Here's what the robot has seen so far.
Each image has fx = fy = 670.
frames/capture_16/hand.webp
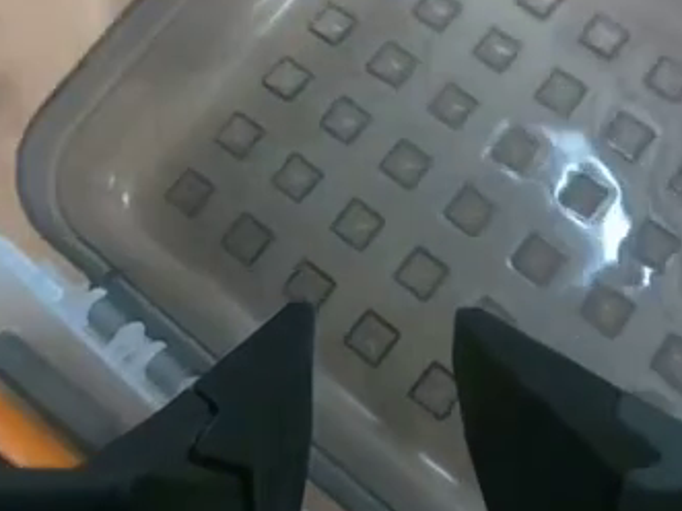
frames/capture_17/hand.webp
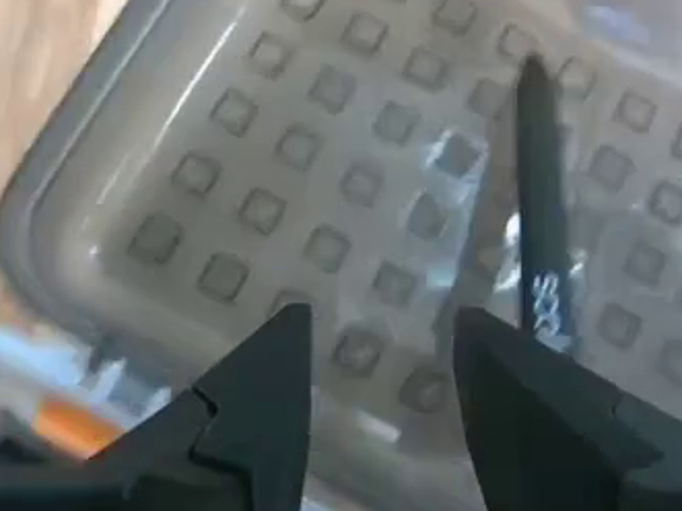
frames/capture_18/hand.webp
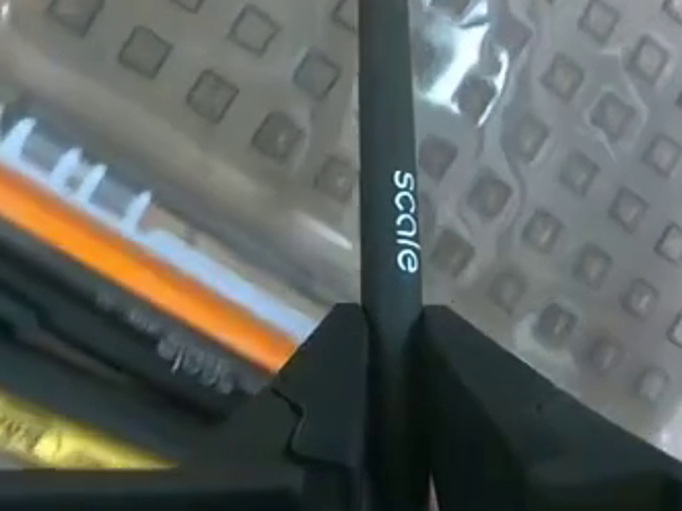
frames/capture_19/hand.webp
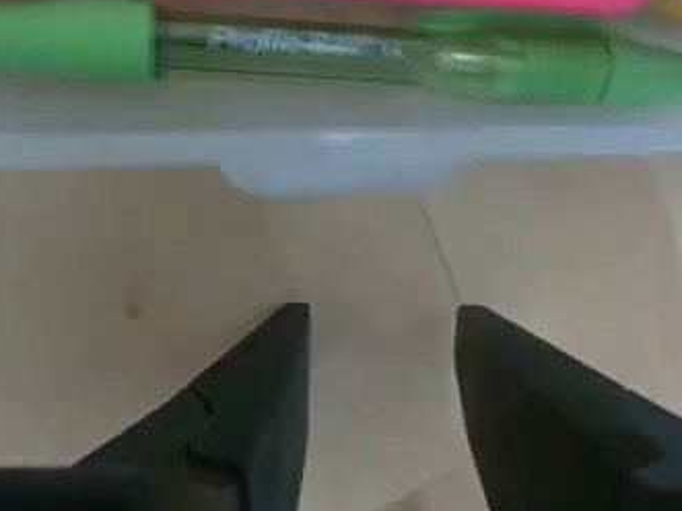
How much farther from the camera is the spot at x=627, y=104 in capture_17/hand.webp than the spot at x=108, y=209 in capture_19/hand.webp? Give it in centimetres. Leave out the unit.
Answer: 7
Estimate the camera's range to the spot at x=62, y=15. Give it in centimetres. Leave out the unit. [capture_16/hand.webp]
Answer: 15
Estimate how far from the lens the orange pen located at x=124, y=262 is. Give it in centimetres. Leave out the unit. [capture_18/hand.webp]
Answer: 14
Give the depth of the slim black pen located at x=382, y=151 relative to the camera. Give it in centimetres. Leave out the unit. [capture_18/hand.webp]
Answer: 10
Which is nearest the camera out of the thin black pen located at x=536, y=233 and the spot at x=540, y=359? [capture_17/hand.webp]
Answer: spot at x=540, y=359
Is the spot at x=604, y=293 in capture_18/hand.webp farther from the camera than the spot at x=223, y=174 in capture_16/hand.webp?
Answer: yes
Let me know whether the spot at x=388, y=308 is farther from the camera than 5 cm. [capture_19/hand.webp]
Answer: yes
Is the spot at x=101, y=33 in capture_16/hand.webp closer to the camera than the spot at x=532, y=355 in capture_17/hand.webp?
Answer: no
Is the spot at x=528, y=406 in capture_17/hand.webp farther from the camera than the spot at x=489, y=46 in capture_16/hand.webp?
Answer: no
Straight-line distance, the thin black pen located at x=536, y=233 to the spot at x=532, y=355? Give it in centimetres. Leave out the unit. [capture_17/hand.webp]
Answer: 7
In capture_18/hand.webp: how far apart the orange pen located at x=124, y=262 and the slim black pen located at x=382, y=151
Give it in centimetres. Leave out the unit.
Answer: 6
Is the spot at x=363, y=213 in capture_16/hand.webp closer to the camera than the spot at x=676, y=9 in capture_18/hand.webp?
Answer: yes
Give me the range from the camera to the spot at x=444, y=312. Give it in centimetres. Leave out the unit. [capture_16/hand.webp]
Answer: 14
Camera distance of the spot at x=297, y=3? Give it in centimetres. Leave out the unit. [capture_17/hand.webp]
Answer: 16
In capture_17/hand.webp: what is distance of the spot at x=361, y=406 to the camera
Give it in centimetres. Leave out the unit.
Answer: 14
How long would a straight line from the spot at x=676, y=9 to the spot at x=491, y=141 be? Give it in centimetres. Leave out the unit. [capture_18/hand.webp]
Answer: 7
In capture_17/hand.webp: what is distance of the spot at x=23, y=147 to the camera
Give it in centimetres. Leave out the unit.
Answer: 15
